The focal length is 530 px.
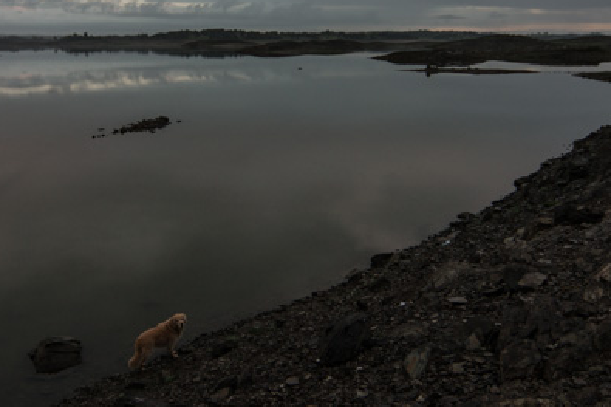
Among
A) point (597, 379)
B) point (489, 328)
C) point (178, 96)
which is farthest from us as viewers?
point (178, 96)

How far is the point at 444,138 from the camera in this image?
132 feet

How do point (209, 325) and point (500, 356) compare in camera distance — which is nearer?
point (500, 356)

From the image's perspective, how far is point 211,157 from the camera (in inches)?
1320

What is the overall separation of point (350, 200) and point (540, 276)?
13.1 meters

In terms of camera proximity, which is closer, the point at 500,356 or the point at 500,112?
the point at 500,356

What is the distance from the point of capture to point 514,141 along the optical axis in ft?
129

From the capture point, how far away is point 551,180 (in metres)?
23.3

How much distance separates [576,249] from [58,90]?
73721mm

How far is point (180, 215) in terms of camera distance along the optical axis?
22.1m

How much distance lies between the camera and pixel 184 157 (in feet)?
110

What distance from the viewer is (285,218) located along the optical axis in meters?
22.1

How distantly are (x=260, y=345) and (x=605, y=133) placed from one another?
29.5 metres

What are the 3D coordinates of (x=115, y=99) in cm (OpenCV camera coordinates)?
(-2382, -1295, 6322)

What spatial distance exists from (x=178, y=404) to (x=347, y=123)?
3974 centimetres

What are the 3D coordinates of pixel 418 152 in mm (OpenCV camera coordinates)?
(7284, -3435, 35405)

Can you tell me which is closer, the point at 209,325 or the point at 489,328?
the point at 489,328

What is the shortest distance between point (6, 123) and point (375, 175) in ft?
116

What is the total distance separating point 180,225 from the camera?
20987 mm

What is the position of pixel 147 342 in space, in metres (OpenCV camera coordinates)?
(-3.62, 3.15, 12.01)

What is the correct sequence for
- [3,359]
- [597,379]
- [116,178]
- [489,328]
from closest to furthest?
[597,379] → [489,328] → [3,359] → [116,178]

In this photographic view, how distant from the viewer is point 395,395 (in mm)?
8898

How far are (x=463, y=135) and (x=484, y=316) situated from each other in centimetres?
3260
